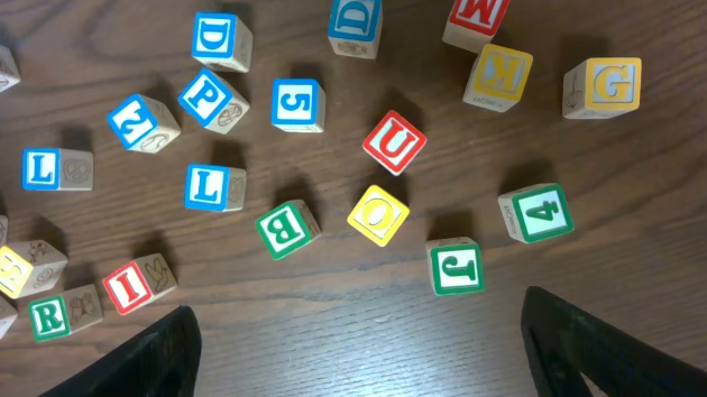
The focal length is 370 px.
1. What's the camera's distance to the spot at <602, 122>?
About 0.246 metres.
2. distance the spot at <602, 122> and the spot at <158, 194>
About 0.325 metres.
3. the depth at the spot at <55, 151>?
About 0.255 metres.
